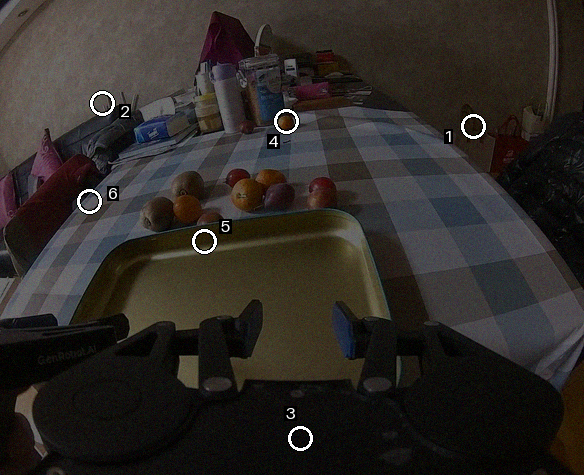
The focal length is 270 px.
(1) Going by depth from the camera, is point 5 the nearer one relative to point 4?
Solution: Yep.
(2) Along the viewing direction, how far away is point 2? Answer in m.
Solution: 1.521 m.
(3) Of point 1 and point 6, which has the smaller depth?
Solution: Point 6.
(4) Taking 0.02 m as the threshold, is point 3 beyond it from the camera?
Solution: Yep.
